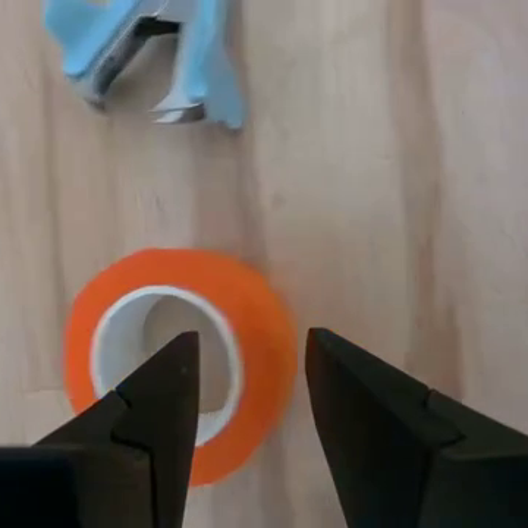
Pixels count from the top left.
Operator: If the photo were flipped vertically, which side would the blue stapler at x=101, y=34 be on, right or left?
Robot: left
Operator: If the robot grabbed the blue stapler at x=101, y=34 when it meant to grab the orange tape roll at x=195, y=276, did it err to the left or right?
Robot: left
Operator: Working up from the photo's lower edge, would the blue stapler at x=101, y=34 be met sooner than the orange tape roll at x=195, y=276?
Robot: no
Operator: Reading the photo row by row from the top, which of the orange tape roll at x=195, y=276 or the blue stapler at x=101, y=34 would you reach first?
Robot: the blue stapler
